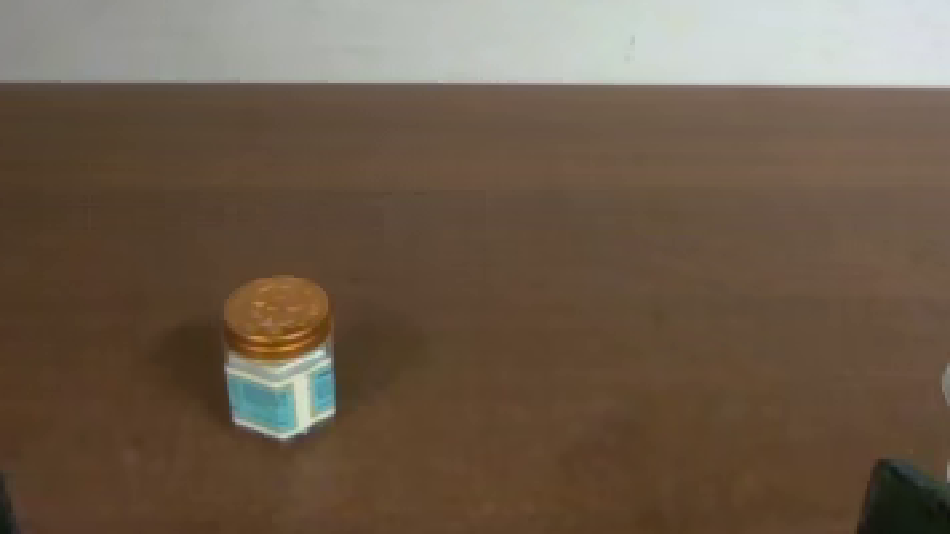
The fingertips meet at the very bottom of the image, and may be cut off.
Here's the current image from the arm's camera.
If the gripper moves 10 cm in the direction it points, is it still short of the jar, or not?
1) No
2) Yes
2) Yes
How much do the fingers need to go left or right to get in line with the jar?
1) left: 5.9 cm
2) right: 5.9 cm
1) left: 5.9 cm
